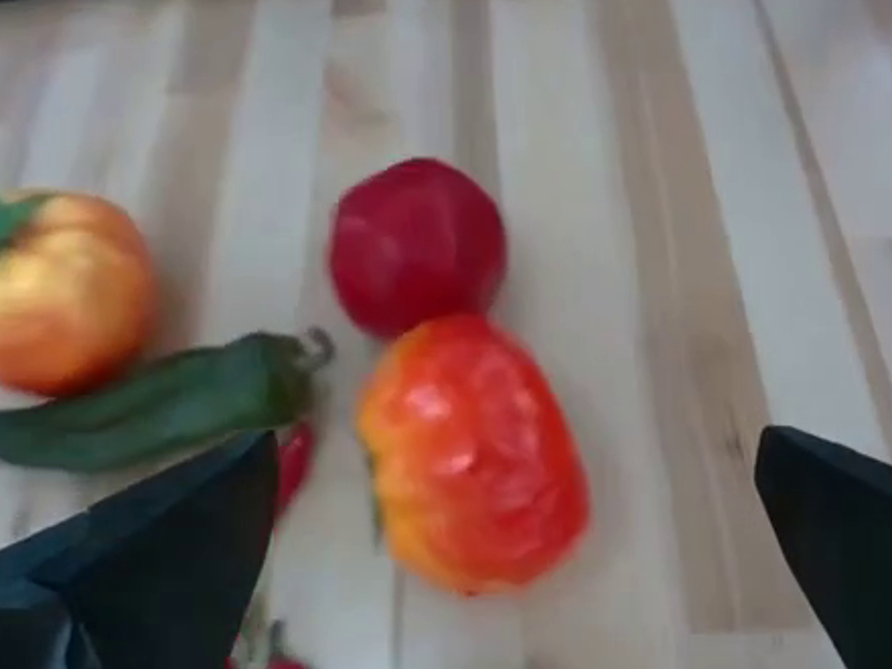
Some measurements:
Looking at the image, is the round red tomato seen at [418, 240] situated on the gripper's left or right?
left

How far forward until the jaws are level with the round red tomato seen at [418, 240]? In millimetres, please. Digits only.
119

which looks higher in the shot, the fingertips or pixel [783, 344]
Pixel [783, 344].

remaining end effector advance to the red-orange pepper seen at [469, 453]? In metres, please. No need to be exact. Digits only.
0.05

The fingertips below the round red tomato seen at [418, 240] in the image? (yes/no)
Yes.

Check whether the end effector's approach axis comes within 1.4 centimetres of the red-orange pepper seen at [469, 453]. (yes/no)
No.

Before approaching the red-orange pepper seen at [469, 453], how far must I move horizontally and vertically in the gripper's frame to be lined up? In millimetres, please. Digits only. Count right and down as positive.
-8, 25

